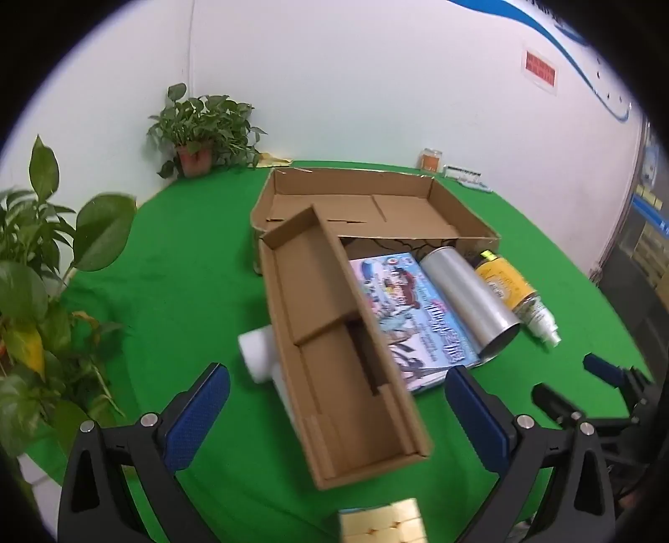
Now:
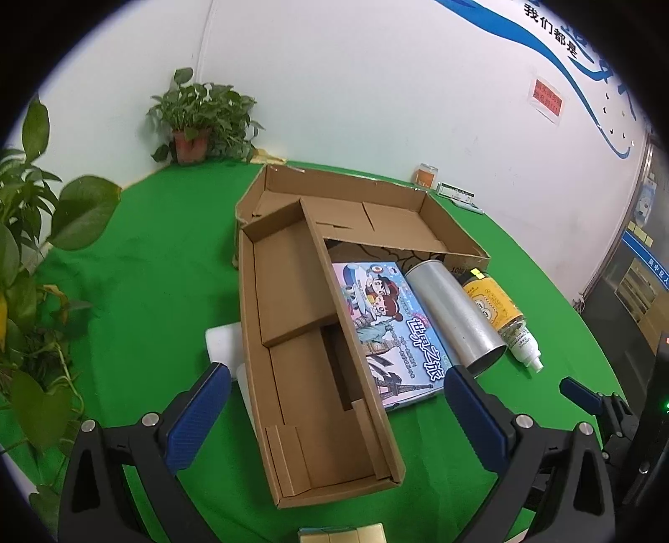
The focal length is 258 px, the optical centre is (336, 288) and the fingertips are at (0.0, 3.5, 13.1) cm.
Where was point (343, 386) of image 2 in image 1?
[370, 375]
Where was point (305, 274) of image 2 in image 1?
[325, 274]
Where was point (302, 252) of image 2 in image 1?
[320, 255]
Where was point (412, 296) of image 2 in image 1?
[429, 284]
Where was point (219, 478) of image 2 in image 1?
[263, 469]
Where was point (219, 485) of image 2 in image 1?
[262, 476]
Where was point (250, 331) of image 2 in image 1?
[281, 333]
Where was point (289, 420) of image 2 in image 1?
[323, 410]
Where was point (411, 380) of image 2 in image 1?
[433, 363]
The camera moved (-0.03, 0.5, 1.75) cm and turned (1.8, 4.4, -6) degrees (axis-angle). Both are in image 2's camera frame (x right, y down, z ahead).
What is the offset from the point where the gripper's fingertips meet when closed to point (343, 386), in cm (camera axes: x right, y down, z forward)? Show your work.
Same point in image 1: (370, 375)
Lens distortion: small
Corrected for the turn = (370, 375) rotated by (-1.8, -4.4, 6) degrees = (341, 386)
Parallax in x = 341 - 343 = -2 px, too small to triangulate
Depth by eye ≈ 16.6 cm
Right of the camera ≈ 0.5 cm
Down from the camera ≈ 6.7 cm
Offset = (right, down, depth) - fingertips = (0.5, 6.7, 16.6) - (0.0, 3.5, 13.1) = (0.5, 3.2, 3.5) cm
Between the fingers? no
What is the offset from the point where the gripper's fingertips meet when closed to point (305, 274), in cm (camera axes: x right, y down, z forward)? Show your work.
Same point in image 1: (325, 274)
Lens distortion: small
Corrected for the turn = (325, 274) rotated by (-1.8, -4.4, 6) degrees = (306, 280)
Parallax in y = 280 - 274 = 6 px, too small to triangulate
Depth by eye ≈ 21.0 cm
Right of the camera = (x - centre x) * depth / focal length = (305 - 336) * 21.0 / 258 = -2.5 cm
Down from the camera = (y - centre y) * depth / focal length = (274 - 288) * 21.0 / 258 = -1.1 cm
Offset = (right, down, depth) - fingertips = (-2.5, -1.1, 21.0) - (0.0, 3.5, 13.1) = (-2.5, -4.6, 7.9) cm
Between the fingers? no
